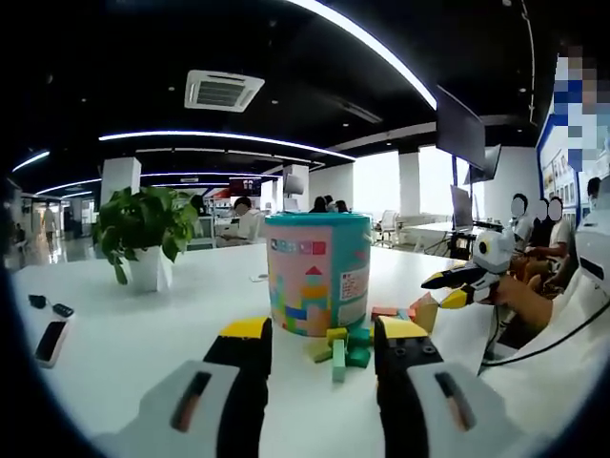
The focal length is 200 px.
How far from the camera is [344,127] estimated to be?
4212 mm

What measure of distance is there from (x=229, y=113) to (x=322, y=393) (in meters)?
4.129

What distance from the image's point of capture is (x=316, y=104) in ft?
10.346

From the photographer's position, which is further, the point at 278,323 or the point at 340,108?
the point at 340,108

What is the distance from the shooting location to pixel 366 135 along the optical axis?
465.5 cm

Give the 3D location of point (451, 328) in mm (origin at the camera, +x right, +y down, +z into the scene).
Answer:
(253, 182, 286)

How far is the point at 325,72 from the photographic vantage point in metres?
2.171

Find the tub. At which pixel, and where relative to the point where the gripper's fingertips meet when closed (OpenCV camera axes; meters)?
[317, 272], offset (0.003, 0.010, 0.173)

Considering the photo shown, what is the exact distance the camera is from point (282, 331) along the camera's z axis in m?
0.325

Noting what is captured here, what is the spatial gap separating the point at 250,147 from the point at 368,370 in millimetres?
5911

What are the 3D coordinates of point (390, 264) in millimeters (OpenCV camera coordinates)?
(286, 128, 748)

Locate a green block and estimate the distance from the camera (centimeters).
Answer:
(338, 361), 21.3 centimeters

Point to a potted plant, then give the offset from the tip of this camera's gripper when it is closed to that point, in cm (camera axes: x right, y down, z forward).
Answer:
(145, 234), offset (-41.0, -4.6, 22.6)

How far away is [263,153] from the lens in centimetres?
548.9

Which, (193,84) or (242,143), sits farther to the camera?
(242,143)

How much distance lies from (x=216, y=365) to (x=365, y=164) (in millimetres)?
6214

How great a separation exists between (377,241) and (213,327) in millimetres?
4632

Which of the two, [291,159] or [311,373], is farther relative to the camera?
[291,159]

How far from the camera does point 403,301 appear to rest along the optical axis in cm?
43.3

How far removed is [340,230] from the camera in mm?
292

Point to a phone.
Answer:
[50, 341]
